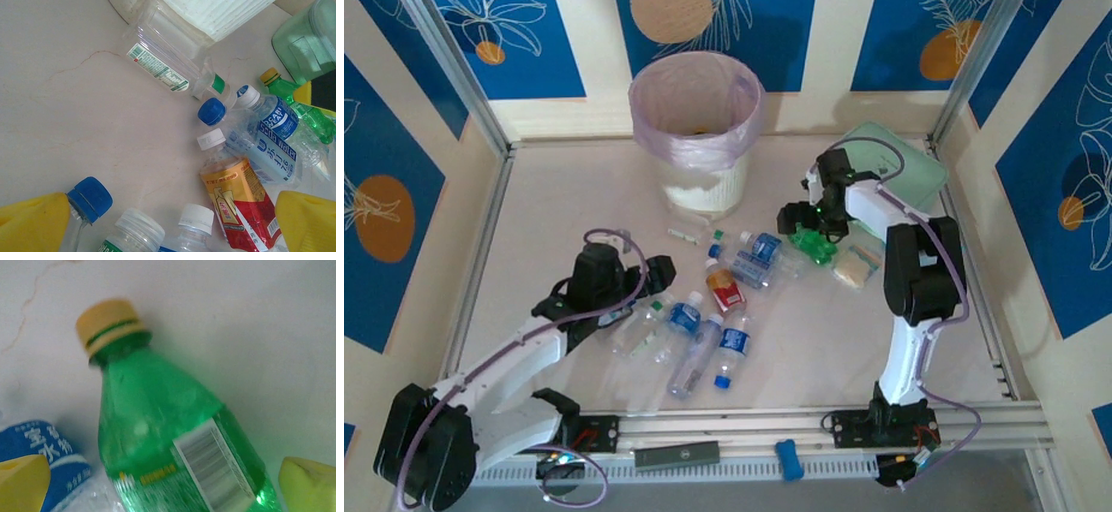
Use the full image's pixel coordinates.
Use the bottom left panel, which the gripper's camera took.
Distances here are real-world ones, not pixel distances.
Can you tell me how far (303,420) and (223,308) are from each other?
69mm

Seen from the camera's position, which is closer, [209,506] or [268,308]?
[209,506]

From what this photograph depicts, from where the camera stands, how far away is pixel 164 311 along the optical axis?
0.411 feet

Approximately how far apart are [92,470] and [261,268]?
154mm

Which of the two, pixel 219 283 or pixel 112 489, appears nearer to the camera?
pixel 219 283

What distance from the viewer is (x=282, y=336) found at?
0.11 metres

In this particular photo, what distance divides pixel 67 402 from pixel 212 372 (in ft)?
0.31

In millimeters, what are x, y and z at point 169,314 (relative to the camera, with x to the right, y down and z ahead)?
(1, -38, 125)

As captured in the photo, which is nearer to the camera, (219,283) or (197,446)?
(197,446)

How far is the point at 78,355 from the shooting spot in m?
0.14

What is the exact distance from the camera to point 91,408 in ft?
0.48

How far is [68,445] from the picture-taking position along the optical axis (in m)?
0.14

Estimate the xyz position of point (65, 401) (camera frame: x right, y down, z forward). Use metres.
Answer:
(-0.068, 0.010, 0.151)

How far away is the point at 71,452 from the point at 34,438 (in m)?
0.02

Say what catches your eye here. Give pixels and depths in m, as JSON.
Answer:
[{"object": "blue-labelled bottle", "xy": [37, 443], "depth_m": 0.119}, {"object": "green bottle", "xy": [174, 443], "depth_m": 0.075}, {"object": "yellow cap", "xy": [109, 324], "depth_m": 0.099}]

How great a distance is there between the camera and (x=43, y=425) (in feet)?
0.44

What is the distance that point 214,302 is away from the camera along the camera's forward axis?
0.12 m

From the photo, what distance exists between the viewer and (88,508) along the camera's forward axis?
161mm
